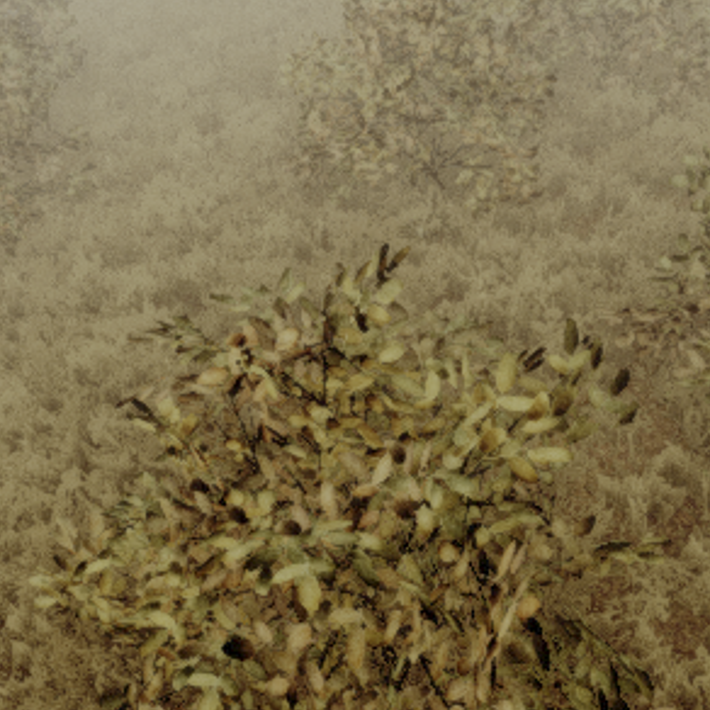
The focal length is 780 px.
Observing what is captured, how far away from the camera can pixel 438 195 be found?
27.3 ft

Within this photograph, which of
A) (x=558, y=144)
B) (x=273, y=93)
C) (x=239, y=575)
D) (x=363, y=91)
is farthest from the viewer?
(x=273, y=93)

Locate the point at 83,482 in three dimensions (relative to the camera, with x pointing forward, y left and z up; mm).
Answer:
(6119, 2247, -1050)

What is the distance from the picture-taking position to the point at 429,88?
9.48 metres

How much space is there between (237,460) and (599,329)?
386 cm

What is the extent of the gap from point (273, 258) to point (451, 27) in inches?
105

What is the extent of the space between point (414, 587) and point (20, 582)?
12.3ft

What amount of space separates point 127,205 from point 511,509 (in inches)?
282

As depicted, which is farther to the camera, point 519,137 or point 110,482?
point 519,137

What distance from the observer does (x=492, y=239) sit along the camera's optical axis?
7.70m

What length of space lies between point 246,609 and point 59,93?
10420 millimetres

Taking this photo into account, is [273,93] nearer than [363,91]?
No

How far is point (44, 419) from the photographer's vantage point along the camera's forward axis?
6.79 meters

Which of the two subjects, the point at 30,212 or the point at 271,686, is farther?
the point at 30,212

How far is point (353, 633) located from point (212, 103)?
945 centimetres

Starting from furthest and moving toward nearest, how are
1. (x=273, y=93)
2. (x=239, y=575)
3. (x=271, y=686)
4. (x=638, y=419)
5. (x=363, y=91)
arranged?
(x=273, y=93)
(x=363, y=91)
(x=638, y=419)
(x=239, y=575)
(x=271, y=686)

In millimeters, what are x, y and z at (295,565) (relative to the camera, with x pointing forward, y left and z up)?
(2625, 218, -704)

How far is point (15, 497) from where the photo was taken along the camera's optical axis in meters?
6.37

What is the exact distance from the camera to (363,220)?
8.36 m

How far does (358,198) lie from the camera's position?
8.78 meters

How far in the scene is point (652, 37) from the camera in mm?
9522

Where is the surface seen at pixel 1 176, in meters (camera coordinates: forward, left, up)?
(8.16, 3.99, 2.01)

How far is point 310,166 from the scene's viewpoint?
837 centimetres
